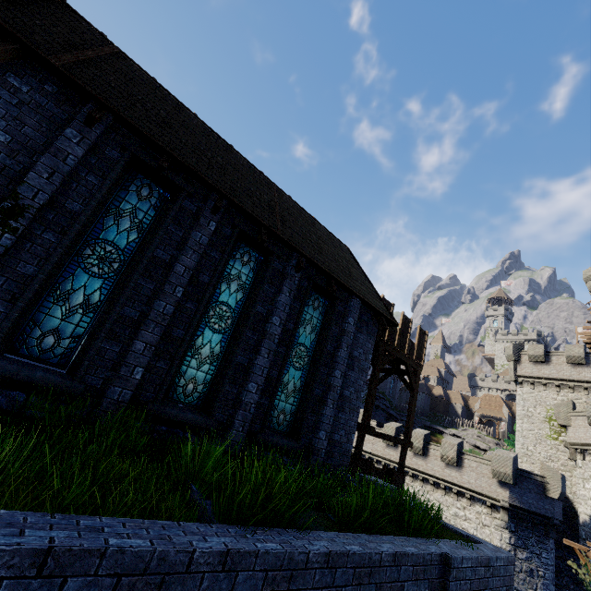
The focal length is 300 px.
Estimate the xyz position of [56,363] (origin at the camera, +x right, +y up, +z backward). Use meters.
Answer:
(-4.65, -1.32, -5.76)

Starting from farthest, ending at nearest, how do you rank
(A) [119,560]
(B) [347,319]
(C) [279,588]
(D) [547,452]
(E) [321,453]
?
(D) [547,452] > (B) [347,319] > (E) [321,453] > (C) [279,588] > (A) [119,560]

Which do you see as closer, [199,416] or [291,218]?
[199,416]

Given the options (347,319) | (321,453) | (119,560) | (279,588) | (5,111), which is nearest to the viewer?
(119,560)

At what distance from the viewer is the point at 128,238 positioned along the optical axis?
6.79m

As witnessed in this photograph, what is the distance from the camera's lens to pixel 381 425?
33.0 meters

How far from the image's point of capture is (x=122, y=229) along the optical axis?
22.1 ft

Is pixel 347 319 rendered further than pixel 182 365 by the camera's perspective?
Yes

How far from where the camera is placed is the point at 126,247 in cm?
675

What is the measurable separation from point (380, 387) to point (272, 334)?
6502 centimetres

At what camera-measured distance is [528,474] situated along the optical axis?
2253cm

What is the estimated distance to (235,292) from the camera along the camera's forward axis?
8.34 meters

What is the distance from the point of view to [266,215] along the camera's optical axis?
9.05 metres

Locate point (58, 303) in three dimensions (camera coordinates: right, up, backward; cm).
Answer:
(-471, -16, -588)

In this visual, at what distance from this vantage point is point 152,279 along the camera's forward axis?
680cm

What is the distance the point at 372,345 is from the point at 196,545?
10041 millimetres

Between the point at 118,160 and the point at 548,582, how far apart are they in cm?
3456

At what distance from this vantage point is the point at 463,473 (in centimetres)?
2472

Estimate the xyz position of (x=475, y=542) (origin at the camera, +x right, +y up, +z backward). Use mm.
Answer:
(4442, -6110, -7309)

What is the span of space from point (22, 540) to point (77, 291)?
5.12m

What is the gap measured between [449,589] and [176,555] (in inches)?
205

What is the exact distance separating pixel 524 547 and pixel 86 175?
108ft

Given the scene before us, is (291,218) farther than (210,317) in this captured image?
Yes
